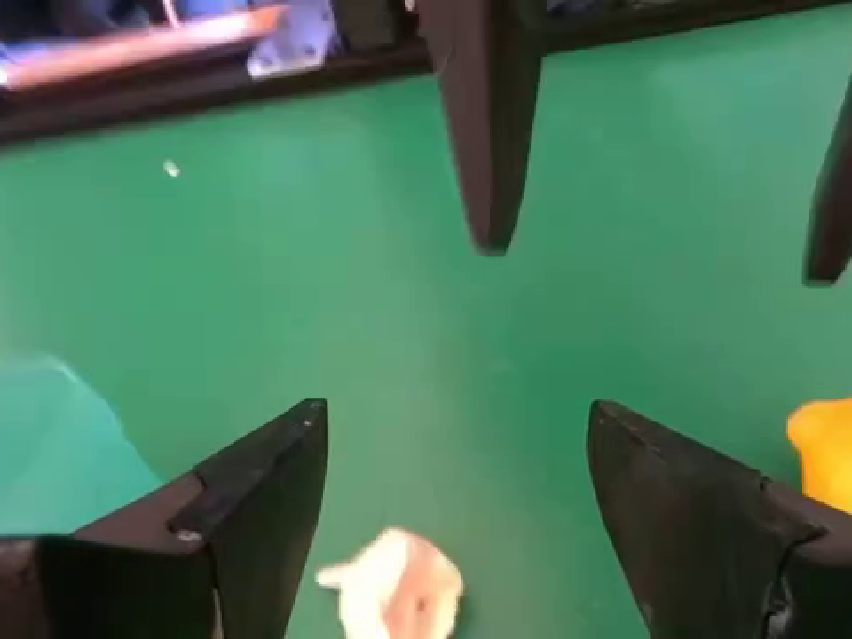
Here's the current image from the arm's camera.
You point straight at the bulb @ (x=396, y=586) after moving 1.4 cm to the left and 5.7 cm down.
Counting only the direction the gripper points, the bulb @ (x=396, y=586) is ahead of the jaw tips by 1.8 cm.
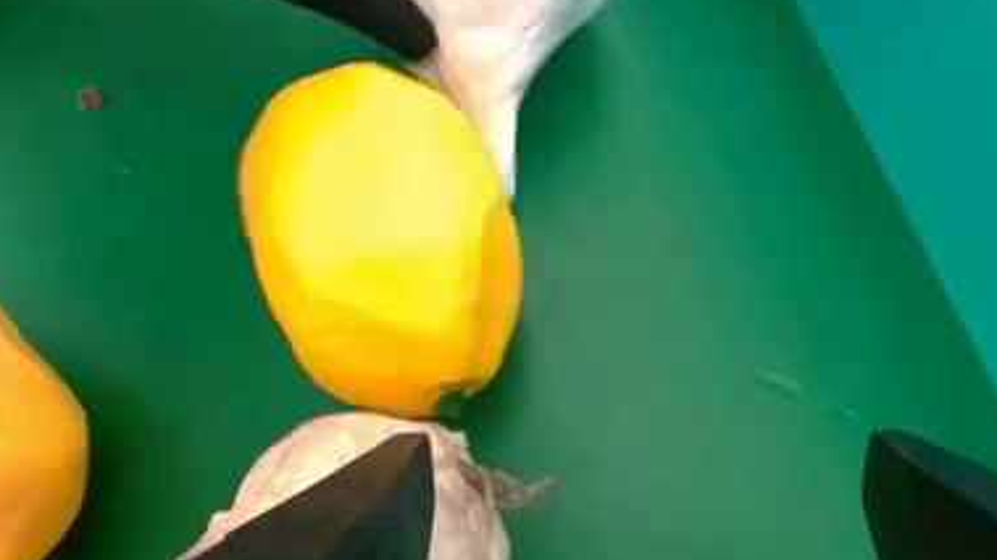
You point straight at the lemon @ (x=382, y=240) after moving 4.2 cm to the left and 1.9 cm up.
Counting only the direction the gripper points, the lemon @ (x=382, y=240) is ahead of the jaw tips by 4.8 cm.
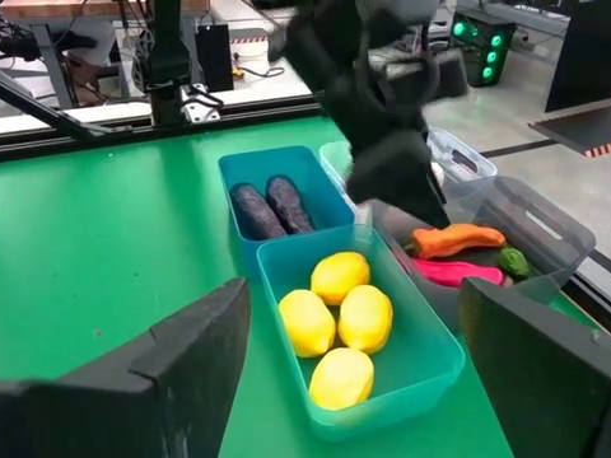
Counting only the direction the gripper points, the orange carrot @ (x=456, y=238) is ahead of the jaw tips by 36.1 cm.
